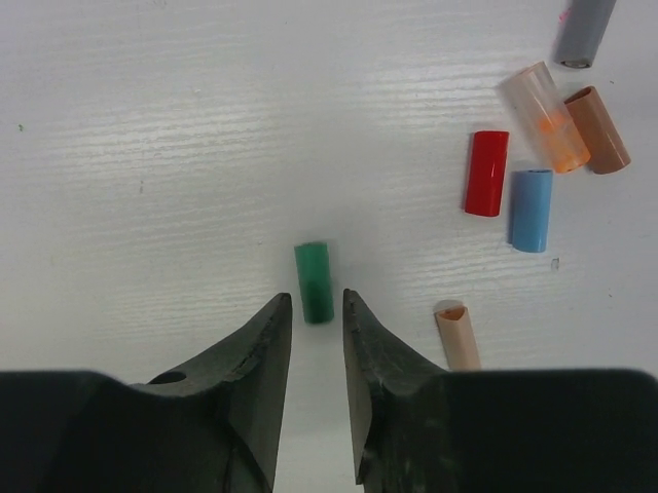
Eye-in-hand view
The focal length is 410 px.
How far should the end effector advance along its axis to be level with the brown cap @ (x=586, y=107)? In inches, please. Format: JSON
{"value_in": 1.8}

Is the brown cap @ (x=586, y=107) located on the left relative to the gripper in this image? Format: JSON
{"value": false}

